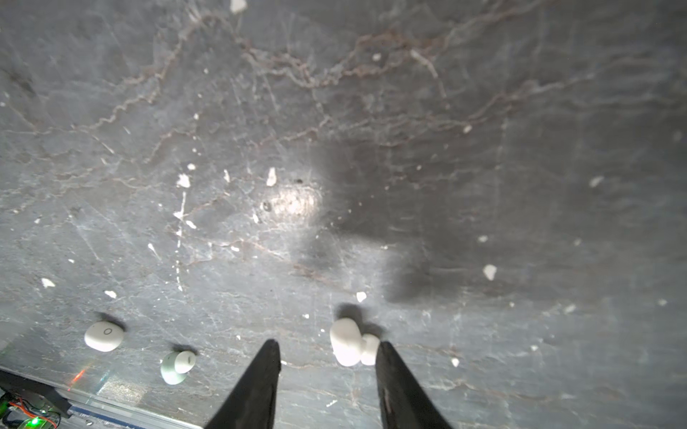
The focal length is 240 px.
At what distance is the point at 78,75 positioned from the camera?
81 millimetres

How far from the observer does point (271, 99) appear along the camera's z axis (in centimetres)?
7.2

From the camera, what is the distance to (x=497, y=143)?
0.217 ft

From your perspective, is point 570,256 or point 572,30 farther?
point 570,256

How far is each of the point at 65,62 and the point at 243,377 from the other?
0.112 metres

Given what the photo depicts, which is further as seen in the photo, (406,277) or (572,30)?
(406,277)

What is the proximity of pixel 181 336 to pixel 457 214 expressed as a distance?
178 mm

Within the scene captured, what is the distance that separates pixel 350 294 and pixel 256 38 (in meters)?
0.094

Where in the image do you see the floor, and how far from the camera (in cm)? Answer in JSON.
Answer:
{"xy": [483, 111], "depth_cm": 6.3}

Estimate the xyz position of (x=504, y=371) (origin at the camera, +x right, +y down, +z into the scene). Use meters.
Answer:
(0.084, 0.070, 0.114)

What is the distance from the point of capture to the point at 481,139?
67mm

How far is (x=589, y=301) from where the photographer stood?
0.086 m

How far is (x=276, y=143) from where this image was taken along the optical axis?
0.079m

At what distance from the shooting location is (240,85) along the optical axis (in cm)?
7.2

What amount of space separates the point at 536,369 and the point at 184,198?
17.1 cm

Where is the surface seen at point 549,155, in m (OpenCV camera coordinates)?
(0.060, -0.015, 0.065)

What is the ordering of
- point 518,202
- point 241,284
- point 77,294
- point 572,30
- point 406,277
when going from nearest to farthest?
1. point 572,30
2. point 518,202
3. point 406,277
4. point 241,284
5. point 77,294

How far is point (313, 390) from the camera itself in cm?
16.2
